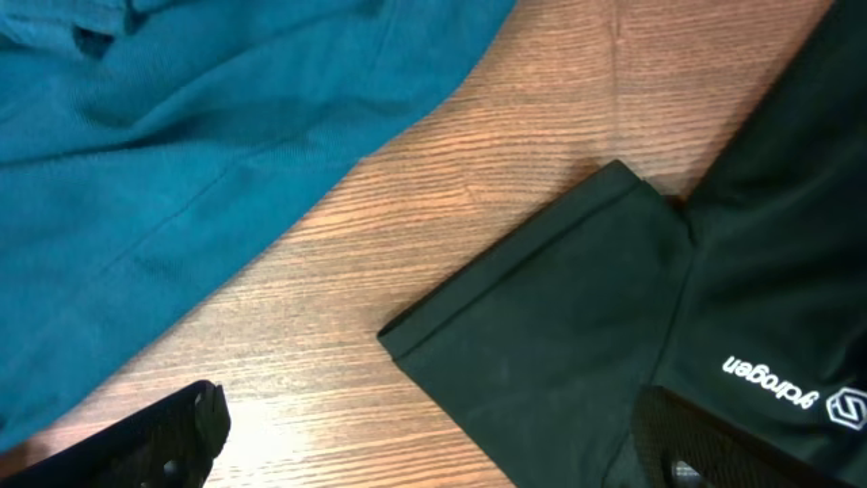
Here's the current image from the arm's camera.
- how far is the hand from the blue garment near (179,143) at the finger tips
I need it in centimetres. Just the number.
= 18
